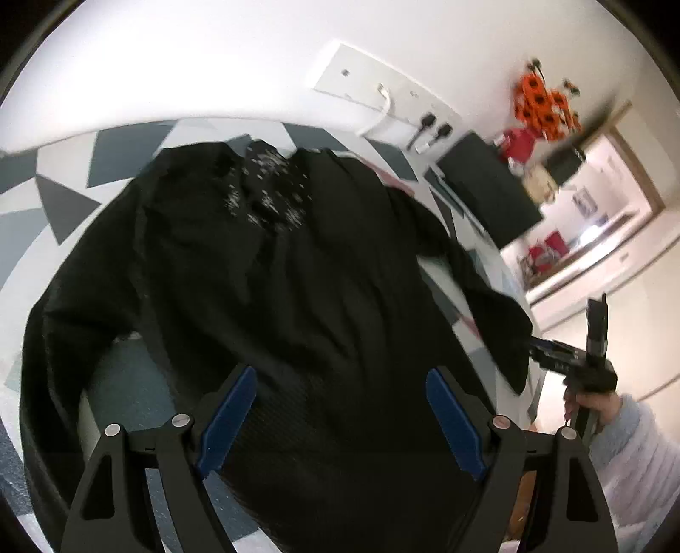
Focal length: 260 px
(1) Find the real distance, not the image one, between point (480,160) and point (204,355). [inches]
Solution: 26.2 in
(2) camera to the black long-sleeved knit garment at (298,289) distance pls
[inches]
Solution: 7.4 in
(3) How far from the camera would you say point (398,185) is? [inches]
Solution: 15.0 in
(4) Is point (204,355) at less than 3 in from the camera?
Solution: no
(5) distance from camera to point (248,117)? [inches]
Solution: 11.5 in
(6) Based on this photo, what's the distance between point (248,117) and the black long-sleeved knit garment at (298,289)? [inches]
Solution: 11.3 in
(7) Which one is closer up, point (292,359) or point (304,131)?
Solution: point (292,359)
